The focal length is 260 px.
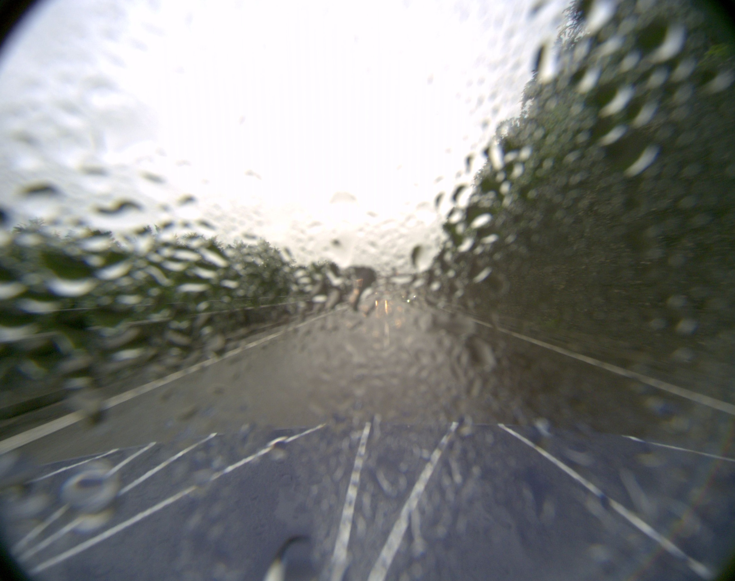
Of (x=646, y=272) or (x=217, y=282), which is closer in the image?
(x=646, y=272)

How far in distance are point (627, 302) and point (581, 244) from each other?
285 centimetres

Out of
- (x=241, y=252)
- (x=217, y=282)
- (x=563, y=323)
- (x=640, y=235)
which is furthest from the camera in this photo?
(x=241, y=252)

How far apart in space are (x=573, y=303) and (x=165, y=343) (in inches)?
452

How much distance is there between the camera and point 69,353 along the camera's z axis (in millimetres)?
4492

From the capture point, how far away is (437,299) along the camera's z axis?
1167 inches

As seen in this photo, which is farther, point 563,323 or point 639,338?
point 563,323

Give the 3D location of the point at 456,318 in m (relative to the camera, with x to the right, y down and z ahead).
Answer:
(4.75, 1.34, 13.93)

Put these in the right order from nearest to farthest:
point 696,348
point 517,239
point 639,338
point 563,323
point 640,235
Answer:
point 696,348, point 639,338, point 640,235, point 563,323, point 517,239

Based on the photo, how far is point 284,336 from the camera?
377 inches

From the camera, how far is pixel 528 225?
1217cm

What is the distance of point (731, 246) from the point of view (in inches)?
179

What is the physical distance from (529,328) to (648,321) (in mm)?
3601

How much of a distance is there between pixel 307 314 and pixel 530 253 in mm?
12567

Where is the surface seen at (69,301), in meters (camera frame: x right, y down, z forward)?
(-9.44, 0.27, 8.12)

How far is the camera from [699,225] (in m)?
5.09

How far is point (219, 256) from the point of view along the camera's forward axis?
33.9 meters

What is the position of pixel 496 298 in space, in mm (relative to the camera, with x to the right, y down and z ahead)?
(6708, 238, 13535)

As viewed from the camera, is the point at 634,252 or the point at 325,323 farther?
the point at 325,323

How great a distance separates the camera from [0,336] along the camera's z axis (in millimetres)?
7367

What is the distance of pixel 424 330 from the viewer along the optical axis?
10085 mm

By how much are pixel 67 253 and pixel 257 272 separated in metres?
17.1

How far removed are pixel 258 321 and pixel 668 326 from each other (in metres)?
12.3
